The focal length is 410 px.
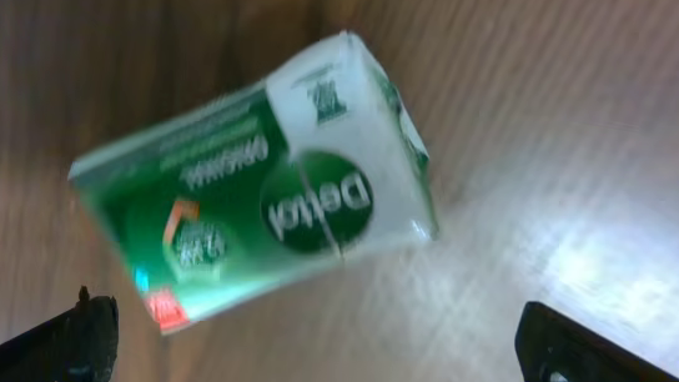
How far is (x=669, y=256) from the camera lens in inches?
5.09

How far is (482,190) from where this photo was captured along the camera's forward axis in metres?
0.126

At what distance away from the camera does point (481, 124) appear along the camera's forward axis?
0.120m

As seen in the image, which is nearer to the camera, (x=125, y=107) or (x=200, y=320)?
(x=125, y=107)

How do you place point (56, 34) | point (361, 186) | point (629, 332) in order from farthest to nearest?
point (629, 332) > point (56, 34) > point (361, 186)

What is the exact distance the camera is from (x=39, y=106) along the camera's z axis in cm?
12.4

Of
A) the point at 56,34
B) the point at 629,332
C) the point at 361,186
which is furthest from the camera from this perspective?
the point at 629,332

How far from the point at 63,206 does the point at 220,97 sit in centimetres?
7.0

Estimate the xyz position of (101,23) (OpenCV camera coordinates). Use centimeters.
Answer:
(-7.1, -5.0, 11.5)

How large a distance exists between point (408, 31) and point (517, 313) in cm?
9.7

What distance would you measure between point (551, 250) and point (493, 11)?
0.074 meters

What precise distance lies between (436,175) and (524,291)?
1.95 inches

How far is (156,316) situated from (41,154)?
0.069m

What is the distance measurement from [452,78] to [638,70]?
0.162 feet

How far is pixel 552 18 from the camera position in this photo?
11.0 centimetres

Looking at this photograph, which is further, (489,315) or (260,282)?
(489,315)

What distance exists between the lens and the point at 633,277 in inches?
5.19

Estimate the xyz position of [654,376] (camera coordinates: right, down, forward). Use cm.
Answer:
(4.8, 2.8, 6.5)

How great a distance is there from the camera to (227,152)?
9.6 centimetres

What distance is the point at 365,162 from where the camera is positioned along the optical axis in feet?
0.309

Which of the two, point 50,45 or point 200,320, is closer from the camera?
point 50,45

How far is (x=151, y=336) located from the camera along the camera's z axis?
5.83 inches

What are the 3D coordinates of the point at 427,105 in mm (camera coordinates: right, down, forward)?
(25, -25, 119)
